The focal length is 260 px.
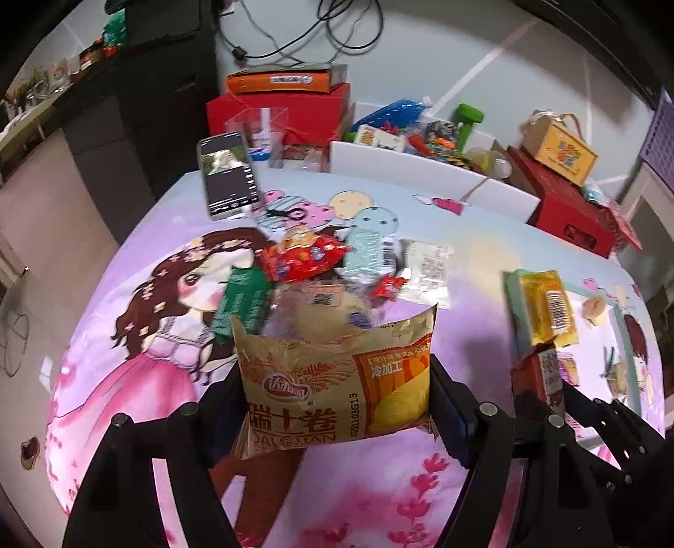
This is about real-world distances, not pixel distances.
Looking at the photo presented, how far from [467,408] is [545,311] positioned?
0.819 feet

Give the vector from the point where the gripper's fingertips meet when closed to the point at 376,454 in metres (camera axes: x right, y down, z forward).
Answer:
(0.034, 0.099, 0.049)

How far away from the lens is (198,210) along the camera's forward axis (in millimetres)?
321

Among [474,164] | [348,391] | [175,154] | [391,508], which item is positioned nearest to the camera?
[348,391]

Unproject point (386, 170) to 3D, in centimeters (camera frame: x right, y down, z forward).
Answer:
(8.7, -20.6, 40.8)

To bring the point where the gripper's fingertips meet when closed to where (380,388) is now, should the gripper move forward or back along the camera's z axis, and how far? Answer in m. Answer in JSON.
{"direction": "back", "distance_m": 0.042}

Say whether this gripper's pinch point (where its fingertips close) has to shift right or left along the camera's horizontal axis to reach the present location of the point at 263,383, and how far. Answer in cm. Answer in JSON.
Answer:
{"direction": "left", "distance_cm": 2.6}

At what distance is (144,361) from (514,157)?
0.852m

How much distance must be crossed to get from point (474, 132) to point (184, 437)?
81.1cm

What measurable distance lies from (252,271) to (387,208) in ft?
0.687

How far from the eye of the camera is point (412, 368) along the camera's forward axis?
92mm

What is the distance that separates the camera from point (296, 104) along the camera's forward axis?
431 mm

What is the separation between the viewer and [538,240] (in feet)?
1.161

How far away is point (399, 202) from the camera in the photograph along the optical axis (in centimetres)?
35.8

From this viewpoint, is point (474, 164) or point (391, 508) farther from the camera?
point (474, 164)

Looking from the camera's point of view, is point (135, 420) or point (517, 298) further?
point (517, 298)

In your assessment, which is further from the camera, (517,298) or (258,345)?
(517,298)

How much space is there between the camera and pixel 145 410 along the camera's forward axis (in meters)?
0.174

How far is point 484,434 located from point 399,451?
0.149 meters

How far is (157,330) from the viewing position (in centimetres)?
22.0

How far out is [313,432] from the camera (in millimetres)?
85

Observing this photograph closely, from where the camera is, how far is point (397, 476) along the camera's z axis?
16.9 centimetres

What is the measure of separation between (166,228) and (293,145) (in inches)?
14.15

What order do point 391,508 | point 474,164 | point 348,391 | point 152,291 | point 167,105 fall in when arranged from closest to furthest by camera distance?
point 348,391
point 391,508
point 152,291
point 167,105
point 474,164

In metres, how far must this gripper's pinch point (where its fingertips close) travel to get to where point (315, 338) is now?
0.067

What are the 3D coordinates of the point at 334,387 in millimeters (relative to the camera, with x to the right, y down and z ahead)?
(0, 34, 87)

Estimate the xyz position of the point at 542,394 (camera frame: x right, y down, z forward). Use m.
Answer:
(0.138, 0.070, 0.121)
